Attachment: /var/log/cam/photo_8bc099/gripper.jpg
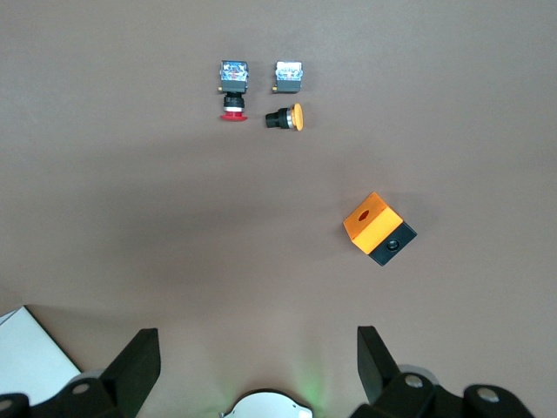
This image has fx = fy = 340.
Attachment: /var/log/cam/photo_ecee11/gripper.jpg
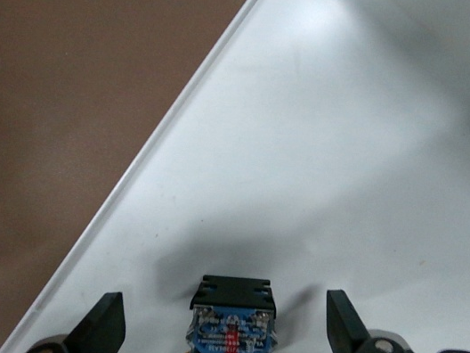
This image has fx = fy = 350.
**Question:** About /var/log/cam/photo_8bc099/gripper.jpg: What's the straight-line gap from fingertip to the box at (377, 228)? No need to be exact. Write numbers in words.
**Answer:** Thirty-five centimetres.

